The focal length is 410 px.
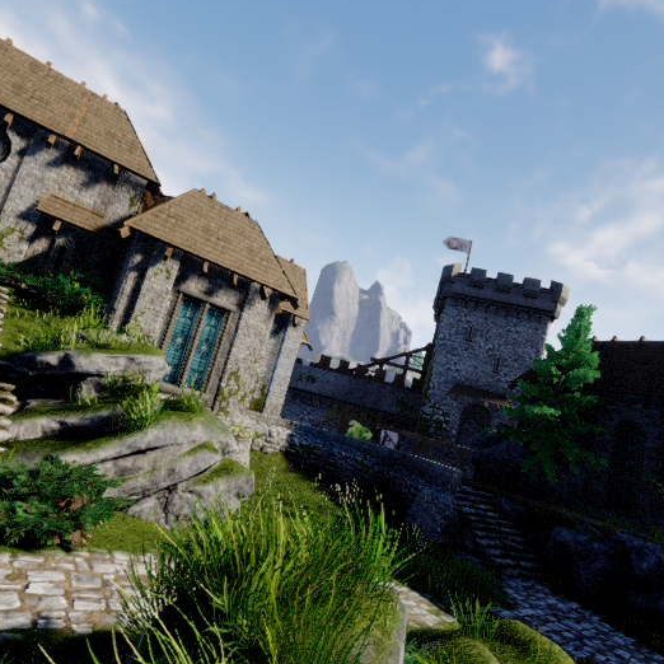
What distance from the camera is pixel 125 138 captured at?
707 inches

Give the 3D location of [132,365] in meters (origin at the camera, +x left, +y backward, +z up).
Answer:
(4.91, -10.12, -0.86)

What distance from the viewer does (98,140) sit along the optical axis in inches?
666

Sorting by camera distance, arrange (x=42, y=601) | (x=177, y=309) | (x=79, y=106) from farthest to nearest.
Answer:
(x=79, y=106) > (x=177, y=309) > (x=42, y=601)

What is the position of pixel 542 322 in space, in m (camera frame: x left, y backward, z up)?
(-20.16, -38.59, 0.82)

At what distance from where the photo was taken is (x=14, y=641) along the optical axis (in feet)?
12.8

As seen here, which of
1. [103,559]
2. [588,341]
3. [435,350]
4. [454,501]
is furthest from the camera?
[435,350]

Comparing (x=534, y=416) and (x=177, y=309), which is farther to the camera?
(x=534, y=416)

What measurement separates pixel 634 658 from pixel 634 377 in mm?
14317

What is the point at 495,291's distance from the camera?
39.5 meters

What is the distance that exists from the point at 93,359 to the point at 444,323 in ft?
115

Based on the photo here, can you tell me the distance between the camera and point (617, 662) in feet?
26.7

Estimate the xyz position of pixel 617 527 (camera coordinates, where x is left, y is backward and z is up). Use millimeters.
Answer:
(-10941, -15032, -7501)

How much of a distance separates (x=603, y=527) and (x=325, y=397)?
29.9m

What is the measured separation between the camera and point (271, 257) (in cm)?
1843

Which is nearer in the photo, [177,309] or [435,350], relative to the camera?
[177,309]

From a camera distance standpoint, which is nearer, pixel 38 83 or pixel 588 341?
pixel 38 83

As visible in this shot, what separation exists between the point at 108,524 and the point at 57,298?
376 inches

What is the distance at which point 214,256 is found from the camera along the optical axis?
53.0ft

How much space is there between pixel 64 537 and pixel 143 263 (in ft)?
35.5

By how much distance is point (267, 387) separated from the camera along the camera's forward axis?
2093 cm

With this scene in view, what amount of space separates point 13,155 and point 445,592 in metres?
20.0

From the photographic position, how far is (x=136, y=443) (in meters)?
8.05
